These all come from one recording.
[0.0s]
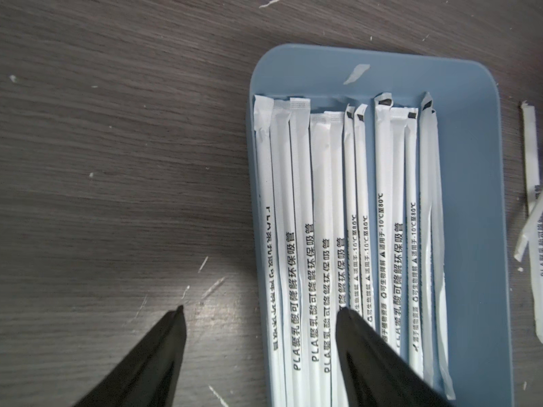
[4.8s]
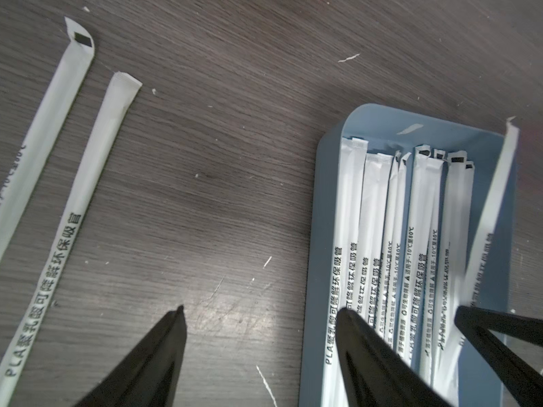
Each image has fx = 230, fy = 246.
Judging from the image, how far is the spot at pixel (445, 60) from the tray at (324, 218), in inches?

8.5 inches.

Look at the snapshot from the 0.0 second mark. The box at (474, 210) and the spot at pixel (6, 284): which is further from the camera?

The box at (474, 210).

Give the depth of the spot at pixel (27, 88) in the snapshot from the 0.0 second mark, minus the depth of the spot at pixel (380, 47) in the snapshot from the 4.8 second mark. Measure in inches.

-4.0 inches.

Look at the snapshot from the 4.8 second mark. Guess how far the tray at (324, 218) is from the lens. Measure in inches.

6.5 inches.

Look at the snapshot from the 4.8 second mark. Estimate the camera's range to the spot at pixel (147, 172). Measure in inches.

5.7 inches.

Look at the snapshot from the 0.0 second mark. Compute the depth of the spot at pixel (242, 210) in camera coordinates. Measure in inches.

6.1 inches.

